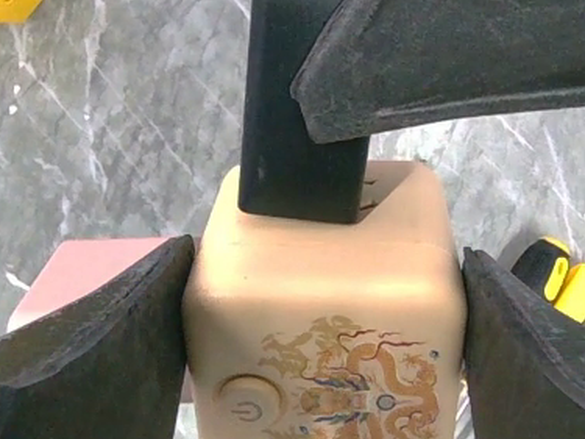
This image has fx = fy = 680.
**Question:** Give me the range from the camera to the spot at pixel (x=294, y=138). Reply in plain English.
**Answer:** That's 13.1 centimetres.

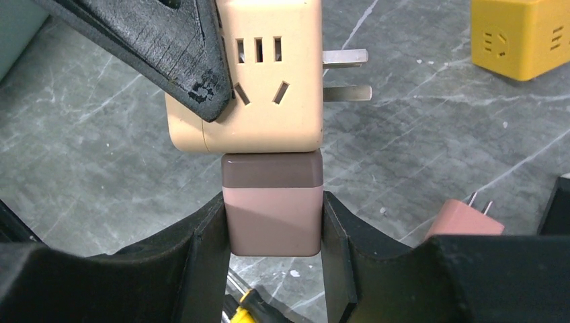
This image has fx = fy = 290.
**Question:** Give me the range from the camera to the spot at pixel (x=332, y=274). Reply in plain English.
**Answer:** That's 10.2 centimetres.

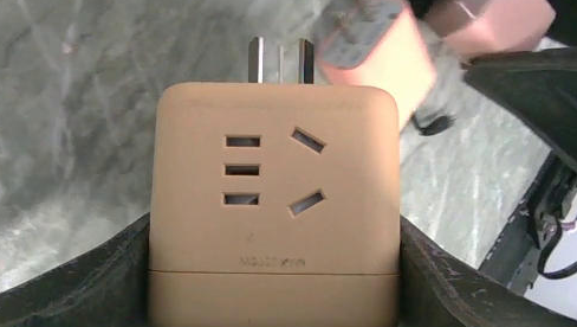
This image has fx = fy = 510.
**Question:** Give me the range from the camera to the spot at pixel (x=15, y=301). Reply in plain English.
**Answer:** That's 8.2 centimetres.

